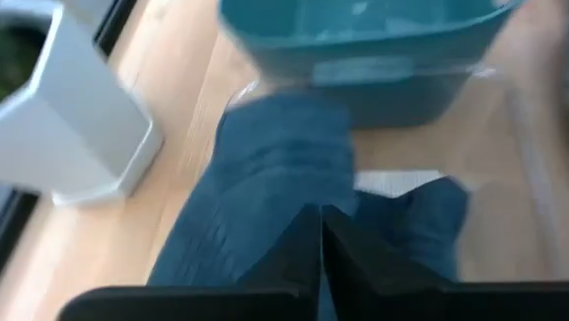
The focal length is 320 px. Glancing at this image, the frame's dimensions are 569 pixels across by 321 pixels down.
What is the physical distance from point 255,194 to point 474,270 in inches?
6.67

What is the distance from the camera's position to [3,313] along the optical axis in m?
0.292

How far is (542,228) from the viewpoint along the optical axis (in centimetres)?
21.3

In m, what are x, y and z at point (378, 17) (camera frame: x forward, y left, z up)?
(0.337, -0.100, 0.152)

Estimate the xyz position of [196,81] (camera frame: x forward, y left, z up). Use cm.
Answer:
(36.4, 10.0, 9.0)

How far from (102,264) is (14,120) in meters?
0.146

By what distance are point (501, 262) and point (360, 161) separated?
12.0 cm

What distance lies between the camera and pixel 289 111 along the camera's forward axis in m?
0.161

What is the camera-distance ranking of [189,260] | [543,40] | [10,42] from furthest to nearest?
[543,40]
[10,42]
[189,260]

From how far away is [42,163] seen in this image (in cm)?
24.5

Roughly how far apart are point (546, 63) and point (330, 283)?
0.967 feet

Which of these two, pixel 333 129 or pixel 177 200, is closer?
pixel 333 129

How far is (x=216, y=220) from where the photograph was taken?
0.138 metres

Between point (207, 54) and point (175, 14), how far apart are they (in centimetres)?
10.8

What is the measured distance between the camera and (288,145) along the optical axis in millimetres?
146

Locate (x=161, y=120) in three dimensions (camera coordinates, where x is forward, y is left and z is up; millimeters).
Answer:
(351, 136, 44)

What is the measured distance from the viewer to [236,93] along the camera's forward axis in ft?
1.114

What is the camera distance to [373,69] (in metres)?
0.195

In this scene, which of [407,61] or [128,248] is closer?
[407,61]

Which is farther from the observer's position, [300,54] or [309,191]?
[300,54]

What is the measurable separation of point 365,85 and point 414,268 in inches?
6.57

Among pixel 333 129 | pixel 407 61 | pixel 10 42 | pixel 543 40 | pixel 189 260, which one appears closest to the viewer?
pixel 189 260

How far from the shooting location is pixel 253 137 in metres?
0.154
